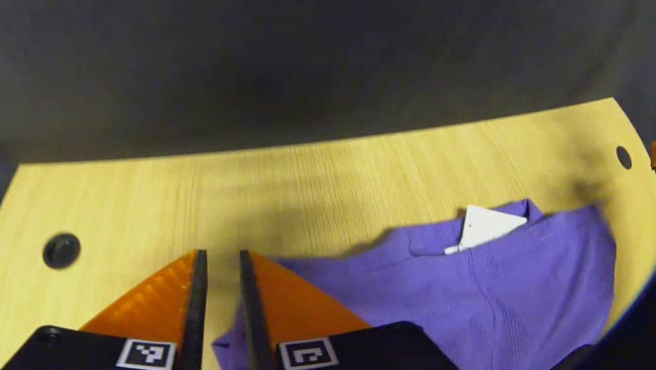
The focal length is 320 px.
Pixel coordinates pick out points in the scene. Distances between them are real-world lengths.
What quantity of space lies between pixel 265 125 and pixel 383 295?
0.733 feet

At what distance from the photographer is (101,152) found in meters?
0.311

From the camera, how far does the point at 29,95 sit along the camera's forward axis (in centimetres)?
18.5

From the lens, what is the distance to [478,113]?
386mm

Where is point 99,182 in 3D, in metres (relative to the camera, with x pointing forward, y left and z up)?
(0.333, 0.287, -0.008)

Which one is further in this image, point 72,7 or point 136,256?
point 136,256

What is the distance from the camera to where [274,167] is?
370 millimetres

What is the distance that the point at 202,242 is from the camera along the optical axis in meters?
0.310

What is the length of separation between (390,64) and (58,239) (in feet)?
1.388

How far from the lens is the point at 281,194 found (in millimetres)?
352

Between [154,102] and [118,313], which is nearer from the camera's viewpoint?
[118,313]

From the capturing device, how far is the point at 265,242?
31.9 cm

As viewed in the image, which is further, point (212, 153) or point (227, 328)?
point (212, 153)

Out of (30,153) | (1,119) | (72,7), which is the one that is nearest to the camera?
(72,7)

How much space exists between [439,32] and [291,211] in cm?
24.4

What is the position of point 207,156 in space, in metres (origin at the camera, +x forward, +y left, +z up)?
(0.370, 0.148, 0.038)

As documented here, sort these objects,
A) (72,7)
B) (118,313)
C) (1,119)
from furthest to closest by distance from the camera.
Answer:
1. (1,119)
2. (72,7)
3. (118,313)

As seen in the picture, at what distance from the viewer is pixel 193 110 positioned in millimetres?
264

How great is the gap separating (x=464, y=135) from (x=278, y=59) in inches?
11.89

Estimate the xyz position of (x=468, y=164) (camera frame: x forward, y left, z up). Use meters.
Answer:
(0.387, -0.186, 0.020)

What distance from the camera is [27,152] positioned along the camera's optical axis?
0.281m

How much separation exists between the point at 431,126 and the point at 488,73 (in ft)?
0.377

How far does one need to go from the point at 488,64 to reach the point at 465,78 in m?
0.032
